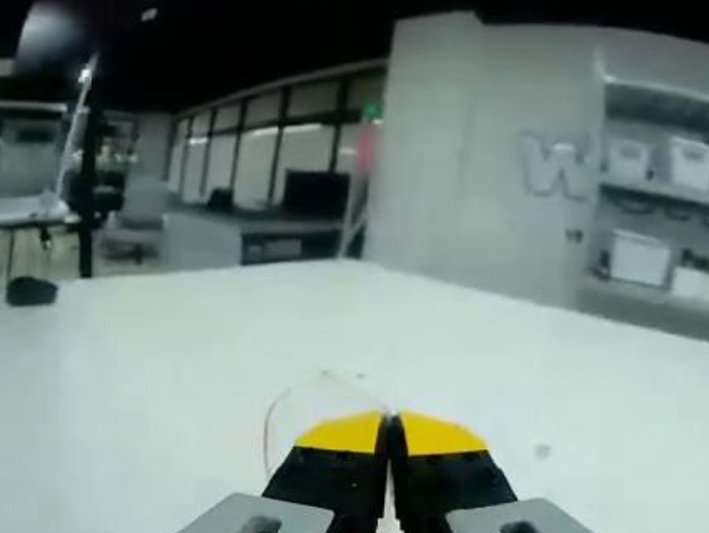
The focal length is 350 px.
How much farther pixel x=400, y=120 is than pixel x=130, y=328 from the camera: 3.2 m.
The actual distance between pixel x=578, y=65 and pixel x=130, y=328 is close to 3.8 m.
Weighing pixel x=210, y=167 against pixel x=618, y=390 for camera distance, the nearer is pixel x=618, y=390.
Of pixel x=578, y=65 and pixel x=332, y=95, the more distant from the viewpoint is pixel x=332, y=95.
